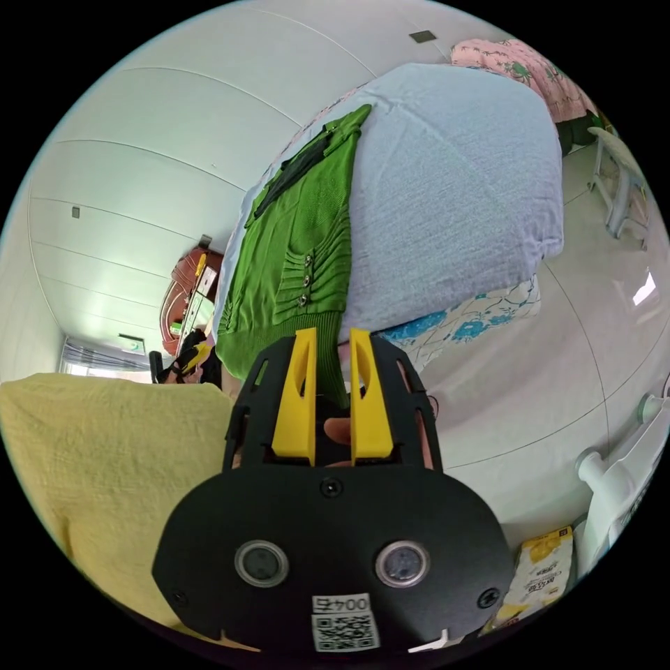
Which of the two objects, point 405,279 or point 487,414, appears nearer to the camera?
point 405,279

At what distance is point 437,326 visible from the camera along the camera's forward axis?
0.713 feet

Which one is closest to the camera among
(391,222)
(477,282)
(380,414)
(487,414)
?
(380,414)

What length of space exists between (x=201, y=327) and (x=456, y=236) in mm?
2576

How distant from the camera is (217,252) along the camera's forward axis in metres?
1.526

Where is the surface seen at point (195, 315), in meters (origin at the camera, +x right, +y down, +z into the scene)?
(-1.591, -0.259, 1.877)

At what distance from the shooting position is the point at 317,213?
0.324 meters

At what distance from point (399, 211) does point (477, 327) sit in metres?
0.239

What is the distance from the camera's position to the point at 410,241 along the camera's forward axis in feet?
0.646

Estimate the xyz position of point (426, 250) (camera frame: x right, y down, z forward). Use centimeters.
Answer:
(9.8, -9.3, 18.1)

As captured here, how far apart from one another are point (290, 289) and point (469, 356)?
3.056 ft

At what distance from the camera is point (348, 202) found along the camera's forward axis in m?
0.278

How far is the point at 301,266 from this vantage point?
32.7cm

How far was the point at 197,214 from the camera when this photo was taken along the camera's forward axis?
1136 millimetres

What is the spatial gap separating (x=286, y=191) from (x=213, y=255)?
1.406 m

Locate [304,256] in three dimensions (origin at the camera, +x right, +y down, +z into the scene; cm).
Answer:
(-5.2, -14.3, 31.9)

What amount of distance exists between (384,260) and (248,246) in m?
0.559

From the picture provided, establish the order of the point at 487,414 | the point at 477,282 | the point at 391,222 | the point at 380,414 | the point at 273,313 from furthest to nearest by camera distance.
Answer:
the point at 487,414 → the point at 273,313 → the point at 391,222 → the point at 477,282 → the point at 380,414

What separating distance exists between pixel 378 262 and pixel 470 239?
0.109 m

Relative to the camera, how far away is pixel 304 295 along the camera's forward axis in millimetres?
295

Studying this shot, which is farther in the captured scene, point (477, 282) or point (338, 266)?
point (338, 266)

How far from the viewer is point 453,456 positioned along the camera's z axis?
2.671ft

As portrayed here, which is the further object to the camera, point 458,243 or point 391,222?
point 391,222
